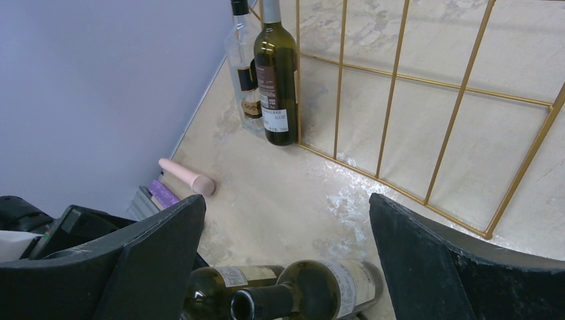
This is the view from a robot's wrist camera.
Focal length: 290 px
### Please give distance of the spot at pixel (448, 295) from the spot at pixel (40, 42). [cm] Round it.
Approximately 78 cm.

### Which is the far one, the spot at pixel (481, 99) or the spot at pixel (448, 295)?
I'd go with the spot at pixel (481, 99).

### what is distance of the spot at pixel (386, 47) to the camera
[cm] Round it.
It's roughly 55 cm from the lens.

### What's the camera depth reading for the spot at pixel (319, 103), in cm? Round it.
The spot at pixel (319, 103) sits about 60 cm away.

### Camera distance of the spot at pixel (528, 15), in cm? Round it.
I'd say 44 cm.

### Which is nearer to the camera, would you say: the spot at pixel (99, 132) or the spot at pixel (40, 42)?
The spot at pixel (40, 42) is closest.

### how far the spot at pixel (528, 15) from the spot at pixel (386, 47)
[cm] Round it.
~21 cm

